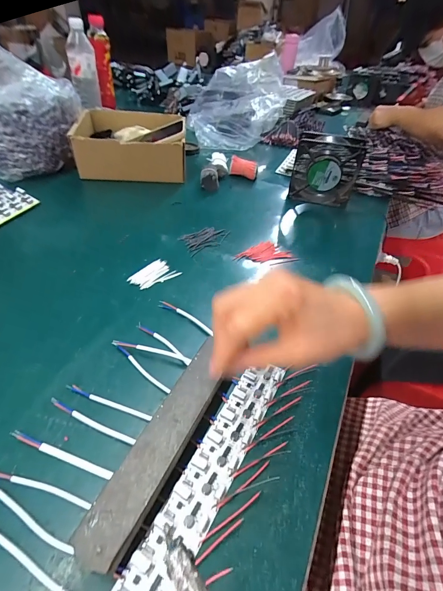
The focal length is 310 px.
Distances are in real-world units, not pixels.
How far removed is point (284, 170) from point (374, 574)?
0.717 meters

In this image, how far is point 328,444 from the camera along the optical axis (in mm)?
281

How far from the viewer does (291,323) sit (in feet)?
0.716

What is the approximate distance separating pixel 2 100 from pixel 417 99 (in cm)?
128.9

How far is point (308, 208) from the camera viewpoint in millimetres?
632

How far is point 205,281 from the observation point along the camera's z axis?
1.436 feet

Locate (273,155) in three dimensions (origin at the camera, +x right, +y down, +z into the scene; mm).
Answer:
(147, -398, 883)

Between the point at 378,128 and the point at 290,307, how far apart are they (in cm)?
111.6

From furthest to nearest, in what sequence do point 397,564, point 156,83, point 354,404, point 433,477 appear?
point 156,83
point 354,404
point 433,477
point 397,564

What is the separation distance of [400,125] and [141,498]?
1269mm

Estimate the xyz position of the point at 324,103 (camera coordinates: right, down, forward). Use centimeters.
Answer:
(44.8, -83.4, 134.8)

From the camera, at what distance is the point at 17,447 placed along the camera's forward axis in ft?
0.853

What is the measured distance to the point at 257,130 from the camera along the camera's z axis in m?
0.838

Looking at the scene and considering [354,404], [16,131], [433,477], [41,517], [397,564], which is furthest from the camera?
[16,131]

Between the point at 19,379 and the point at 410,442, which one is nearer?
the point at 19,379

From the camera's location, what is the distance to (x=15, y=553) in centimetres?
21.1

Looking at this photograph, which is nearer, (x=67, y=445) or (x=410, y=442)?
(x=67, y=445)

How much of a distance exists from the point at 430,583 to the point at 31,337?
0.430 m

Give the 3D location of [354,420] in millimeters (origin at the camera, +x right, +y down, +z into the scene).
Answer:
(180, 169, 421)

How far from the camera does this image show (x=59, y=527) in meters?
0.223

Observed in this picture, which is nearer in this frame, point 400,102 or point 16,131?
point 16,131

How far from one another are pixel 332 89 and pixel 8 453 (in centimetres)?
179.8

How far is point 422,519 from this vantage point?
27.5cm
